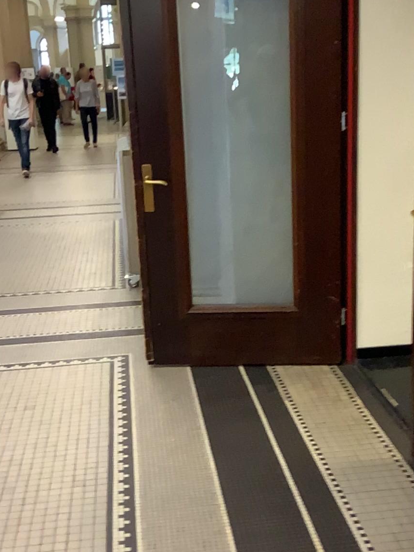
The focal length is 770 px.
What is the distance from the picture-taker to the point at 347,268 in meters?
3.89

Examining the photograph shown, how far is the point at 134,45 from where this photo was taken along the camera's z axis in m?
3.66

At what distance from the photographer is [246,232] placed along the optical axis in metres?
4.11

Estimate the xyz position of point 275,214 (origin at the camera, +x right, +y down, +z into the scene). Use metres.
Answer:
(0.36, -0.33, 4.04)

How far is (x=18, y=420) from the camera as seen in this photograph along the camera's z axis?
352 centimetres

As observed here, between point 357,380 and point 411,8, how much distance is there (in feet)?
5.97

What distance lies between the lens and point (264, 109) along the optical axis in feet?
12.8

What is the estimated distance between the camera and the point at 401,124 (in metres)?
3.69

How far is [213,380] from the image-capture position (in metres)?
3.87

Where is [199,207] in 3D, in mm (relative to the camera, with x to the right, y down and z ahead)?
(-42, -365, 4072)

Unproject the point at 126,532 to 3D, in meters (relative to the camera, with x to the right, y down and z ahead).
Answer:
(-0.27, 0.88, 2.62)

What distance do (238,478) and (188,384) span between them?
3.12 feet

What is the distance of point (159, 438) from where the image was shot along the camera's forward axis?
129 inches

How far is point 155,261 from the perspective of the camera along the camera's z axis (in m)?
3.88

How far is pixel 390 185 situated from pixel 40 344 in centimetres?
219
